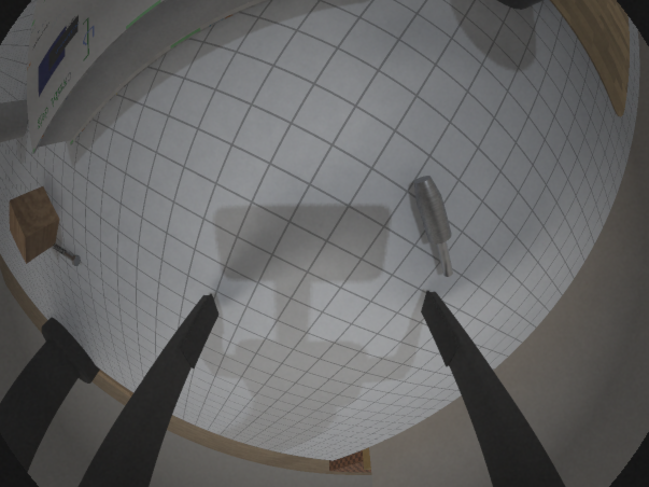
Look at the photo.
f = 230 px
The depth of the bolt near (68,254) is 83 mm.
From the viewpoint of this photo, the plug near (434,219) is 70 mm away.
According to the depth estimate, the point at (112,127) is 61 mm from the camera.
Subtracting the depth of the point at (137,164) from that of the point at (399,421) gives 84 mm.
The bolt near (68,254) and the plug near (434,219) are 196 mm apart.
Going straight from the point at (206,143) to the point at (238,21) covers 46 mm.
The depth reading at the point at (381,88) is 61 mm.
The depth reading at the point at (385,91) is 61 mm.
